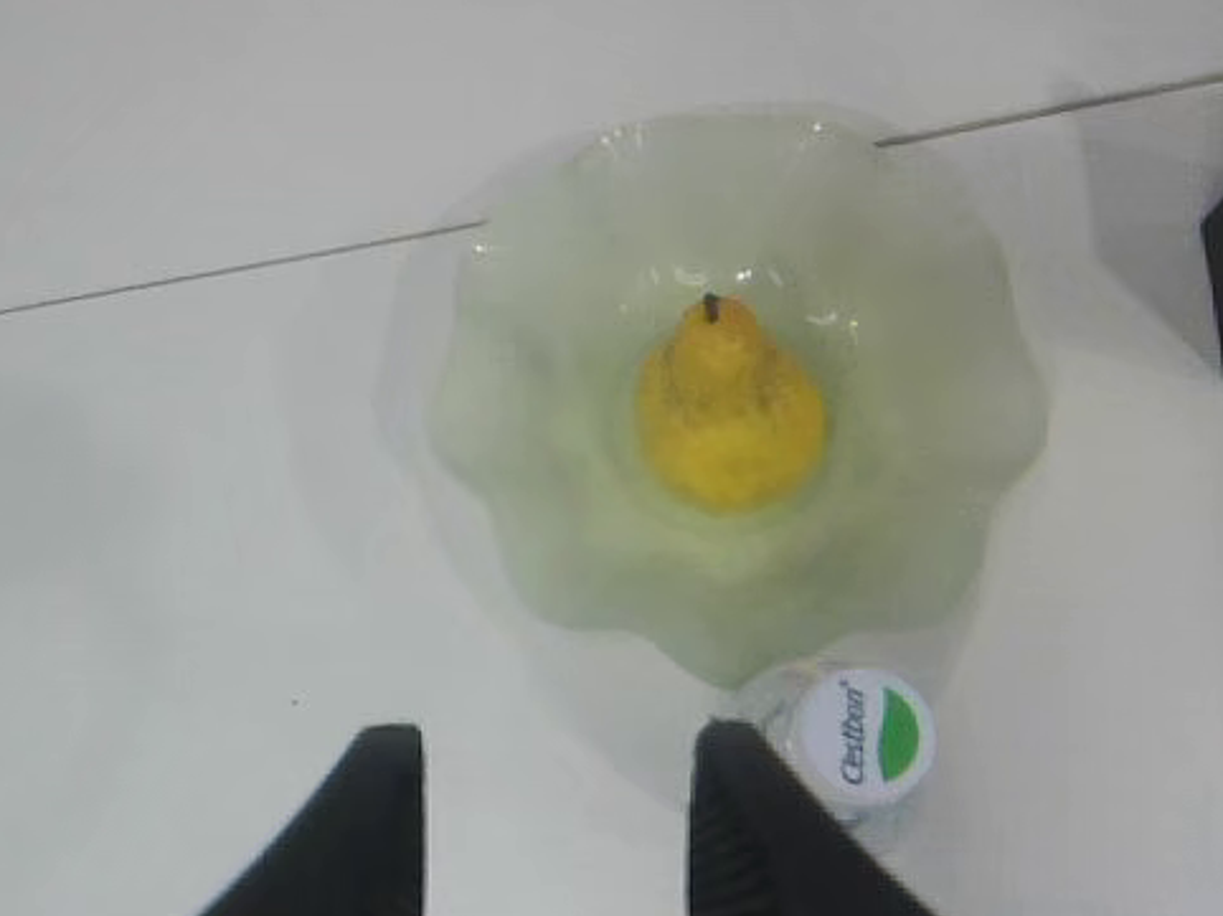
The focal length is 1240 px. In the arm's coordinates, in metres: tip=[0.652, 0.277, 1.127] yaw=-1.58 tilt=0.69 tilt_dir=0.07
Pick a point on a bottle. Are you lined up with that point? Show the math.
Bottle: at (851, 729)
Going straight down, the gripper lands at: (604, 886)
Offset right in the image: about 0.060 m
Offset up in the image: about 0.034 m
Image right, in the arm's axes = (cos(yaw), sin(yaw)) = (cos(-1.58), sin(-1.58)) = (-0.009, -1.000)
Image up, in the arm's axes = (-sin(yaw), cos(yaw)) = (1.000, -0.009)
Move = offset right * image right + offset up * image up = 0.060 * (-0.009, -1.000) + 0.034 * (1.000, -0.009) = (0.033, -0.060) m
New position = tip + move = (0.652, 0.277) + (0.033, -0.060) = (0.685, 0.217) m
Length of the move = sqrt(0.033^2 + (-0.060)^2) = 0.068 m
Lined up (within 0.02 m)? 0.068 >= 0.02, so no
